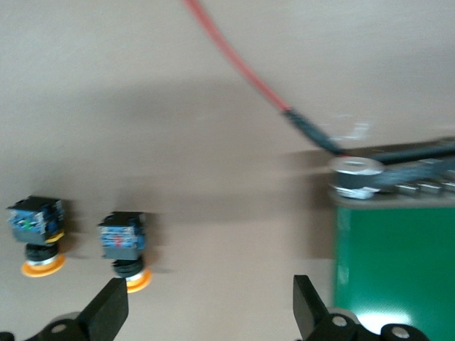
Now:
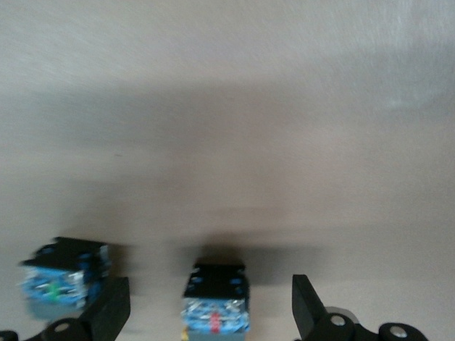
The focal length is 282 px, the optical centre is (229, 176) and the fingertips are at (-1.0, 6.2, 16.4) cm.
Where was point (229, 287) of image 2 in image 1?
[126, 221]
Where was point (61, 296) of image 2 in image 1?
[31, 227]
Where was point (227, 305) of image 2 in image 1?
[123, 230]
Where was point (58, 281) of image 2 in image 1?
[29, 219]
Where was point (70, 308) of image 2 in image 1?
[37, 234]
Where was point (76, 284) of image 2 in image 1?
[39, 220]
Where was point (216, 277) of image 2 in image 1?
[122, 217]
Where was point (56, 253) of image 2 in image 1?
[28, 203]
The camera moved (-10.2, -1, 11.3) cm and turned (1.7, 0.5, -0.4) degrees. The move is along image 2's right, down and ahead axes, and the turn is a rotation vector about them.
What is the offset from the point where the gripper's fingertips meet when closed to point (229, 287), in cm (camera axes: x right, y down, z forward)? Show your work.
Same point in image 1: (126, 221)
Lens distortion: small
Without the rotation = (126, 221) rotated by (-1.7, -0.5, 0.4) degrees = (122, 229)
Disparity in x = 122 - 229 = -107 px
Pixels from centre = 122 - 229 = -107 px
Depth = (focal length * move right - pixels from centre * move ahead) / disparity = (282 * (-10.2) - (-107) * 11.3) / (-107) = (-2876.4 - (-1209.1)) / (-107) = -1667.3 / (-107) = 15.6 cm
Right of the camera = (x - centre x) * depth / focal length = (229 - 229) * 15.6 / 282 = 0.0 cm
Down from the camera = (y - centre y) * depth / focal length = (287 - 176) * 15.6 / 282 = 6.1 cm
From the fingertips = (right, down, depth) - fingertips = (0.0, 6.1, 15.6) - (-1.0, 6.2, 16.4) = (1.0, -0.1, -0.8) cm
Is that point where the fingertips would close? yes
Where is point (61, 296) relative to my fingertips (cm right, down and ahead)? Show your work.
Same point in image 1: (31, 227)
Lens distortion: small
Without the rotation = (31, 227) rotated by (-1.7, -0.5, 0.4) degrees = (26, 235)
Disparity in y = 235 - 296 = -61 px
Pixels from centre = 235 - 176 = 59 px
Depth = (focal length * move down - pixels from centre * move ahead) / disparity = (282 * (-1) - 59 * 11.3) / (-61) = (-282 - 666.7) / (-61) = -948.7 / (-61) = 15.6 cm
Right of the camera ≈ -9.5 cm
Down from the camera ≈ 6.8 cm
From the fingertips = (right, down, depth) - fingertips = (-9.5, 6.8, 15.6) - (-1.0, 6.2, 16.4) = (-8.5, 0.6, -0.8) cm
Is that point where the fingertips would close? no
